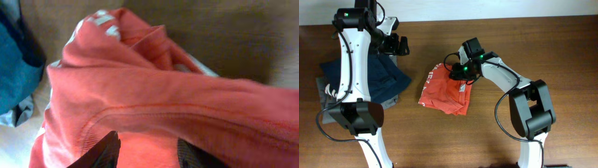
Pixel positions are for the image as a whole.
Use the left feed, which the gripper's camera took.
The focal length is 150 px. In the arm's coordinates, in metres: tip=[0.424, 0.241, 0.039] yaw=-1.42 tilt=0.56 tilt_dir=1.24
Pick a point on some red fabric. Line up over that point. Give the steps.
Red fabric: pixel (154, 93)
Spot straight below the gripper: (147, 139)
Error right in the picture ~ 0.009 m
Error up in the picture ~ 0.033 m
Picture right, in the arm's axes = (cos(yaw), sin(yaw)) = (cos(-1.42), sin(-1.42)) = (0.150, -0.989)
Picture up, in the arm's axes = (-sin(yaw), cos(yaw)) = (0.989, 0.150)
Move = error right * picture right + error up * picture up = 0.009 * (0.150, -0.989) + 0.033 * (0.989, 0.150) = (0.034, -0.004) m
Goal = tip + move = (0.424, 0.241) + (0.034, -0.004) = (0.458, 0.237) m
Distance to move = sqrt(0.034**2 + (-0.004)**2) = 0.034 m
Lined up already (within 0.02 m)? 0.034 >= 0.02, so no
